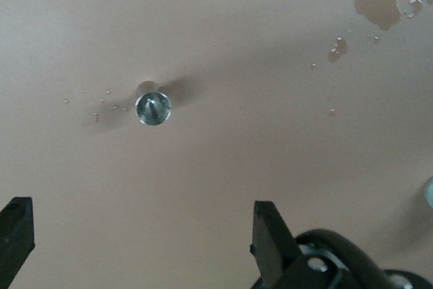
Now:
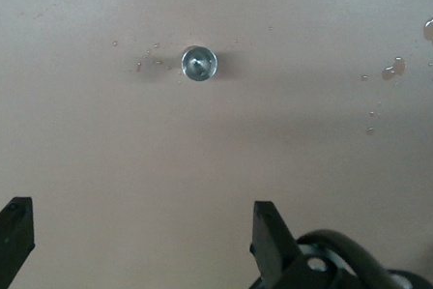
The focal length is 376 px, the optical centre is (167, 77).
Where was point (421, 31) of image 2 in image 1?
[353, 8]
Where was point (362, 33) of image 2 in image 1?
[300, 24]
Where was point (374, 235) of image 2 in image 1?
[360, 205]
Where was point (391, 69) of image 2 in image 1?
[336, 50]
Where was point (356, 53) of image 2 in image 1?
[299, 45]
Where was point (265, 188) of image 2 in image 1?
[250, 195]
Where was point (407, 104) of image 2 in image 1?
[358, 79]
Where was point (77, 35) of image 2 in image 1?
[26, 103]
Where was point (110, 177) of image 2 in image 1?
[100, 229]
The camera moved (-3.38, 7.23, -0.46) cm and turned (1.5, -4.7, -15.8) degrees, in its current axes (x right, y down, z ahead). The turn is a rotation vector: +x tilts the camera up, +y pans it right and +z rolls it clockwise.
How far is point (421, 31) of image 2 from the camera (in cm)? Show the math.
In image 1: (353, 8)
Lens distortion: small
Corrected for the turn = (353, 8) rotated by (-1.5, 4.7, 15.8) degrees = (403, 75)
Shift in y = 75 - 31 = 44 px
Pixels from centre = 75 - 77 = -2 px
Depth = (focal length * move down - pixels from centre * move ahead) / shift = (376 * 7.23 - (-2) * (-0.46)) / 44 = (2718.48 - 0.92) / 44 = 2717.56 / 44 = 61.8 cm
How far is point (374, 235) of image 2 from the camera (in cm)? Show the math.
In image 1: (360, 205)
Lens distortion: small
Corrected for the turn = (360, 205) rotated by (-1.5, 4.7, 15.8) degrees = (356, 277)
Shift in y = 277 - 235 = 42 px
Pixels from centre = 277 - 77 = 200 px
Depth = (focal length * move down - pixels from centre * move ahead) / shift = (376 * 7.23 - 200 * (-0.46)) / 42 = (2718.48 - (-92)) / 42 = 2810.48 / 42 = 66.9 cm
